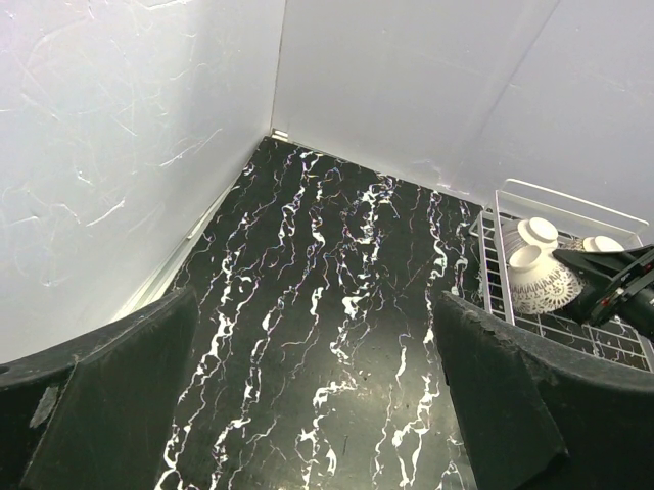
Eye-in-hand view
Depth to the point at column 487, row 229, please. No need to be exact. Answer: 73 centimeters.
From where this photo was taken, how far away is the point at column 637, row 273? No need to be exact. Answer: 50 centimeters.
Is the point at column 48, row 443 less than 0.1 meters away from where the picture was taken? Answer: Yes.
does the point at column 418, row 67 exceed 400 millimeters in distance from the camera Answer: Yes.
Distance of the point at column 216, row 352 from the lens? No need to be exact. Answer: 51 centimeters.
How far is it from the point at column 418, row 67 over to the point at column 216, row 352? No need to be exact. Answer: 58 centimeters.
